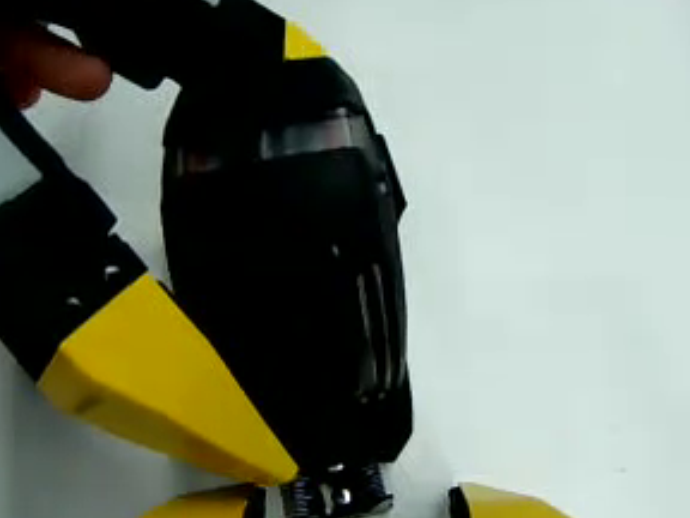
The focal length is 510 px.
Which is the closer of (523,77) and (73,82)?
(73,82)

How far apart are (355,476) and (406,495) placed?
0.84 inches

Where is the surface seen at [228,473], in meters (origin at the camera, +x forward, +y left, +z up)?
(0.088, 0.022, -0.040)

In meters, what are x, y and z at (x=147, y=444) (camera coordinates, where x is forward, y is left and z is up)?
(0.080, 0.034, -0.033)

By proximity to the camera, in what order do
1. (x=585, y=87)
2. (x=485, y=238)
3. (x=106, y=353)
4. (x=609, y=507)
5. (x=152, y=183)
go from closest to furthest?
(x=106, y=353), (x=609, y=507), (x=485, y=238), (x=152, y=183), (x=585, y=87)

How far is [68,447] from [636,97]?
0.952ft

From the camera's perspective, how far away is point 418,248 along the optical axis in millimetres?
176

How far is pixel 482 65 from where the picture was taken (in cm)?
23.5

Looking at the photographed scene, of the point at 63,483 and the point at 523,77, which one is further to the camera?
the point at 523,77

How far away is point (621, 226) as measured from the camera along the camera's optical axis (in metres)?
0.177

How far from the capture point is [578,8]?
0.900 ft

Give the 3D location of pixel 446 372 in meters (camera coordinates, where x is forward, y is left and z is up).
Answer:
(0.149, -0.031, -0.034)

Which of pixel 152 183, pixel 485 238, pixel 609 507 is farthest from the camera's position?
pixel 152 183

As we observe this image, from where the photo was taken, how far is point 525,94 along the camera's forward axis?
22.3 centimetres

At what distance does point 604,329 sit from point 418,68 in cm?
15.1

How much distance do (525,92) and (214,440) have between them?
0.691ft

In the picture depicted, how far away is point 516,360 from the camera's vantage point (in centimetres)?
15.0

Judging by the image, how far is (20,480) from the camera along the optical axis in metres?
0.131

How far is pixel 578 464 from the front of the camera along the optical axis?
130 millimetres

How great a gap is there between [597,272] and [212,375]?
0.141 meters

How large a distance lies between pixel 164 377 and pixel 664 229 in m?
0.188

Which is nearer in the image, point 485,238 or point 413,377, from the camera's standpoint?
point 413,377

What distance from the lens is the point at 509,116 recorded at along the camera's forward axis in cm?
21.4
